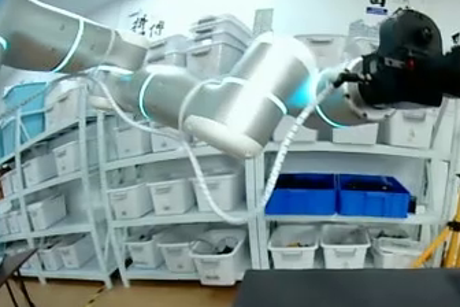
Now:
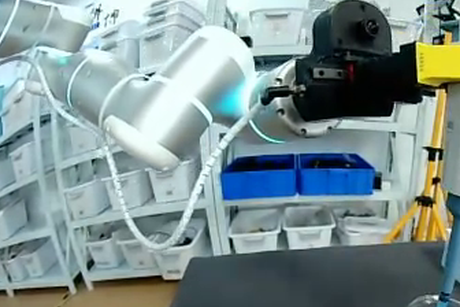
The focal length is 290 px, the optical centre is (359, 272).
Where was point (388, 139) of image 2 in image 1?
[423, 165]
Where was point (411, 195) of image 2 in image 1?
[443, 219]
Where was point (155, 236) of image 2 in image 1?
[196, 242]
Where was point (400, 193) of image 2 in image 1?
[433, 217]
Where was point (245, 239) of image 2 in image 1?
[284, 252]
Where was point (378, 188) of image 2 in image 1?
[413, 211]
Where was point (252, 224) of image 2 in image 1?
[290, 238]
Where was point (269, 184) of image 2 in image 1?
[308, 202]
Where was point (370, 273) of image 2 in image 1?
[401, 293]
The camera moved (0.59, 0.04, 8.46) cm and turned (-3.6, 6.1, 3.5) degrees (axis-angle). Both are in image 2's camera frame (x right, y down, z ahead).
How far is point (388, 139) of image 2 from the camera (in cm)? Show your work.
In image 1: (423, 165)
Lens distortion: too large to triangulate
Estimated depth ~ 200.5 cm
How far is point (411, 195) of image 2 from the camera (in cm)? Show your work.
In image 1: (443, 219)
Lens distortion: small
Corrected for the turn = (443, 219) rotated by (3.6, -6.1, -3.5) degrees = (407, 197)
Parallax in x = 407 - 411 = -4 px, too small to triangulate
Estimated depth ~ 170.7 cm
